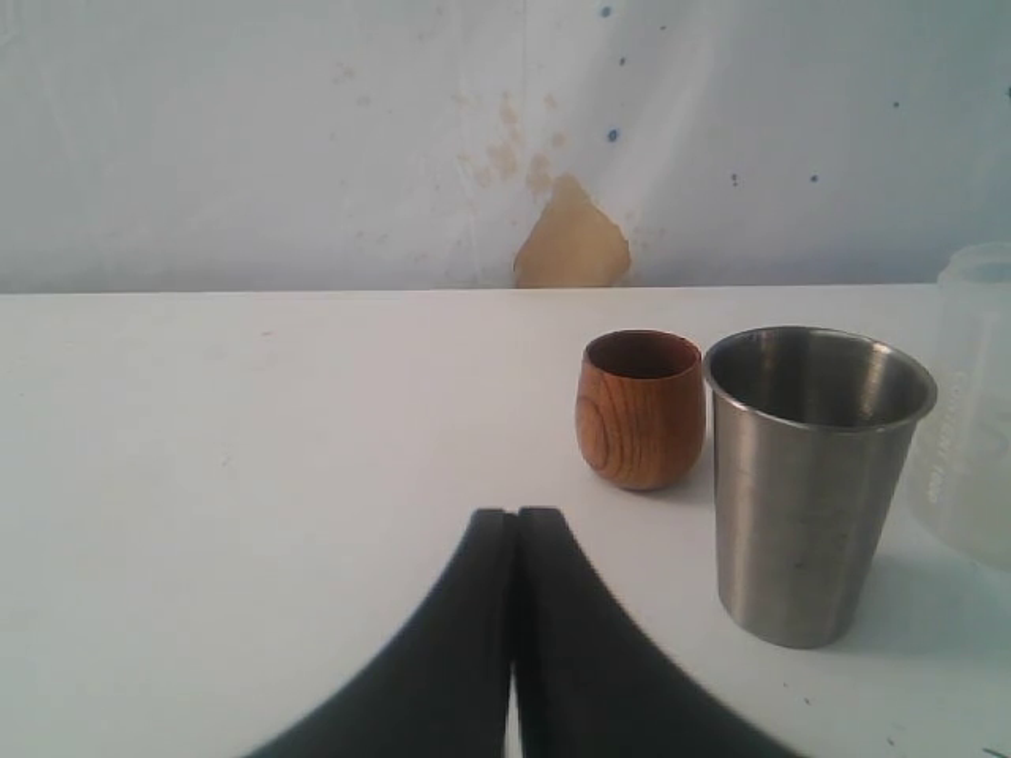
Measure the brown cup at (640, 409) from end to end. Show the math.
Actual size ≈ 9.1 cm
Edges: (640, 330), (640, 490)
Apparent size = 490 - 330 = 160 px
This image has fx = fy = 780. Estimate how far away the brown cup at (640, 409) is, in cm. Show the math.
Depth = focal length * actual size / apparent size = 780 * 9.1 / 160 = 44.4 cm
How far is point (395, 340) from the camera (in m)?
0.64
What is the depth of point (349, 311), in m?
0.69
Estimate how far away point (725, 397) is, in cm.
30.5
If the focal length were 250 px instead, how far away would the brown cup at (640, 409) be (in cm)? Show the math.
Depth = focal length * actual size / apparent size = 250 * 9.1 / 160 = 14.2 cm
